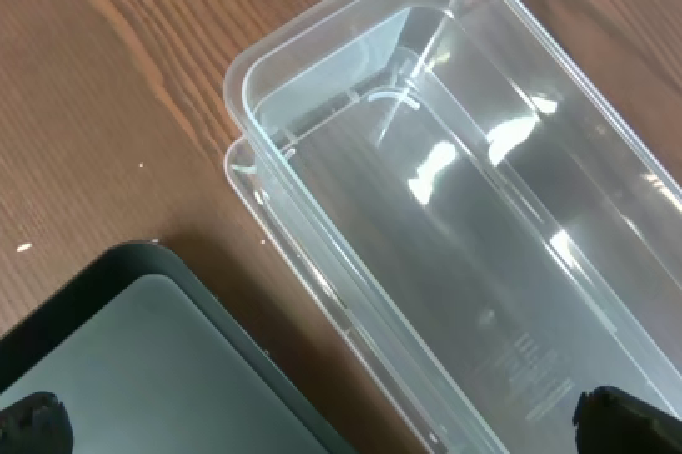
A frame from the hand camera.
Operator: What's the left-right separation from the fingertips to the black tray seen at <115, 411>?
Robot: Measured sideways from the fingers, the position of the black tray seen at <115, 411> is 10.1 cm left.
Operator: Robot self-check: advance 20 cm in gripper direction; still short of the black tray seen at <115, 411>? Reply YES or NO.
Robot: NO
